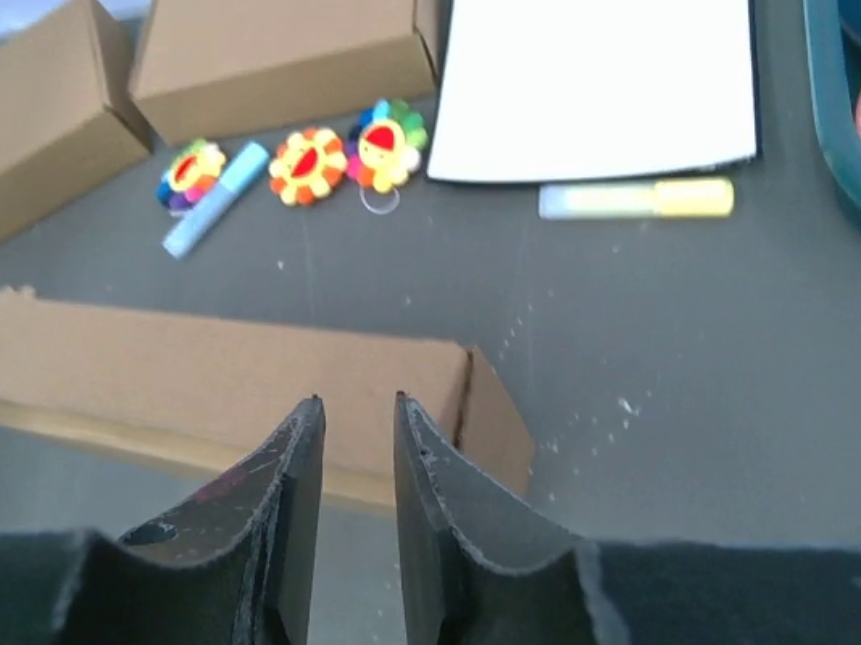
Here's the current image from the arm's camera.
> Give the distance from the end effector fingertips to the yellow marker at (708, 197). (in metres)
0.332
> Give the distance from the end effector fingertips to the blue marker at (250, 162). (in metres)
0.421
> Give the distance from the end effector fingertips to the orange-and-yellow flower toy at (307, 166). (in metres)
0.384
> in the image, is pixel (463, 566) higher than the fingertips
no
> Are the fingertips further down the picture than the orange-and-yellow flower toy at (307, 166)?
yes
